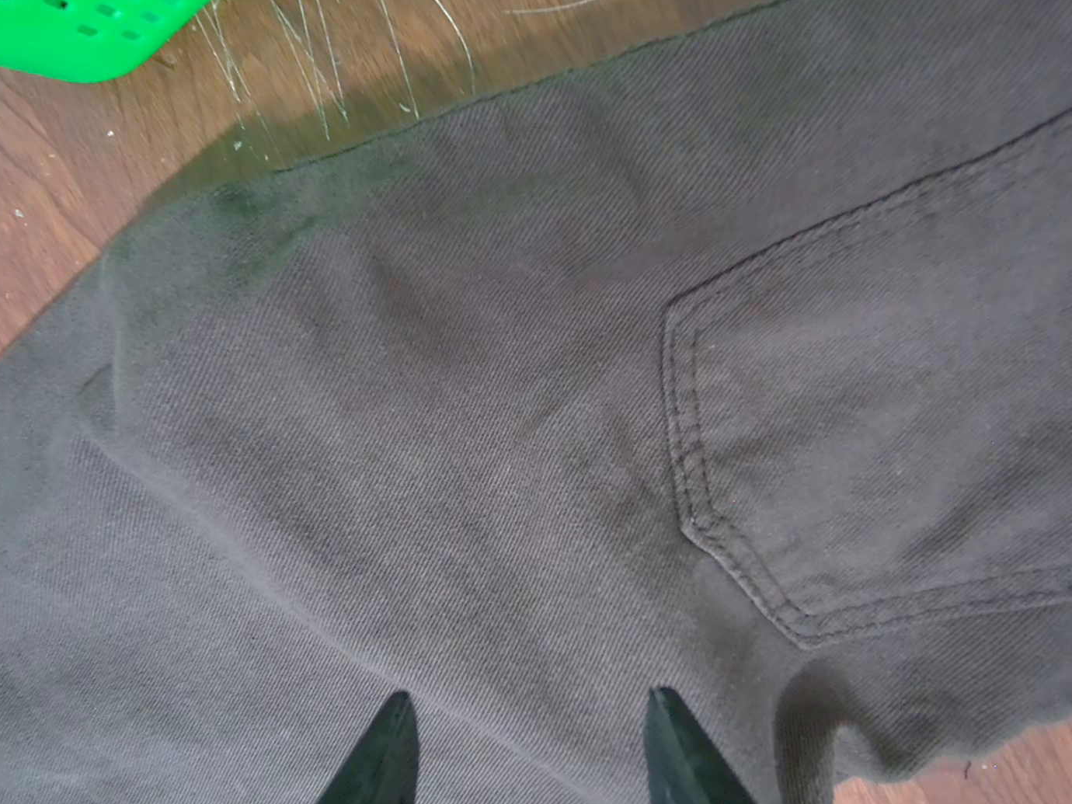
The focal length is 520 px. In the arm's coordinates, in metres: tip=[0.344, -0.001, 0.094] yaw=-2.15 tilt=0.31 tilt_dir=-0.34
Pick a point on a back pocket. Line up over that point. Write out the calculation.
Back pocket: pixel (922, 419)
Spot straight below the gripper: (567, 565)
Error right in the image ≈ 0.102 m
Error up in the image ≈ 0.044 m
Image right, in the arm's axes = (cos(yaw), sin(yaw)) = (cos(-2.15), sin(-2.15)) = (-0.547, -0.837)
Image up, in the arm's axes = (-sin(yaw), cos(yaw)) = (0.837, -0.547)
Move = error right · image right + error up · image up = 0.102 · (-0.547, -0.837) + 0.044 · (0.837, -0.547) = (-0.019, -0.109) m
Goal = tip + move = (0.344, -0.001) + (-0.019, -0.109) = (0.325, -0.110) m
Distance to move = √((-0.019)² + (-0.109)²) = 0.111 m
Lined up before the move (within 0.02 m)? 0.111 ≥ 0.02, so no
